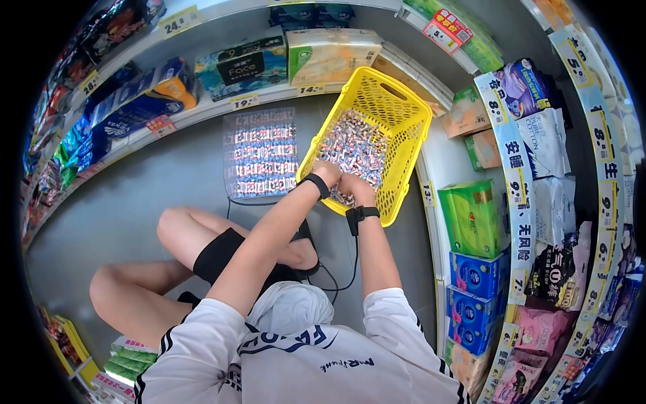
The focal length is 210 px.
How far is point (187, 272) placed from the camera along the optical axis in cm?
47.4

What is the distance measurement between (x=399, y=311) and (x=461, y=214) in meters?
0.507

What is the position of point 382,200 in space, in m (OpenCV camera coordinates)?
(0.158, -0.033, 0.675)

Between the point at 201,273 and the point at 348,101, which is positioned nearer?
the point at 201,273

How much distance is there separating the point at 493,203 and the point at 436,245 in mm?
295

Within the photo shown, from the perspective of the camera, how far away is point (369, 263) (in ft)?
1.386

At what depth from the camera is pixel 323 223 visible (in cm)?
81.6

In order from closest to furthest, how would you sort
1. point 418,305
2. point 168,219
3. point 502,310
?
point 168,219
point 502,310
point 418,305

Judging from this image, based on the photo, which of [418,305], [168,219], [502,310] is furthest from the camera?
[418,305]

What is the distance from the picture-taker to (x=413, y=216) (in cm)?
89.3

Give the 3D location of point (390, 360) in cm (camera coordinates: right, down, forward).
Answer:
(9.0, 24.1, 25.9)

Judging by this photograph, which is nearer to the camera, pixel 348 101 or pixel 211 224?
pixel 211 224

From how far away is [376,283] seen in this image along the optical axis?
1.297ft

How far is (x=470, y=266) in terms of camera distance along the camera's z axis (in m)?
0.639

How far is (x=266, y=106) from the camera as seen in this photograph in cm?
70.0

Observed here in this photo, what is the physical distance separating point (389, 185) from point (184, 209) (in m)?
0.629

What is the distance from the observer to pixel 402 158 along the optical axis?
67.0cm

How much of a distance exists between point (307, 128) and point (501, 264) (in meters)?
0.928

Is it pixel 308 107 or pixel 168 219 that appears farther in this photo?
pixel 308 107

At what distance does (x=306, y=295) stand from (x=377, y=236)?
0.698ft

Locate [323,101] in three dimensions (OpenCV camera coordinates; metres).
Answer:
(-0.047, -0.443, 0.760)

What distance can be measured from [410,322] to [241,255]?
11.80 inches

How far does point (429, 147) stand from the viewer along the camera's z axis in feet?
2.405
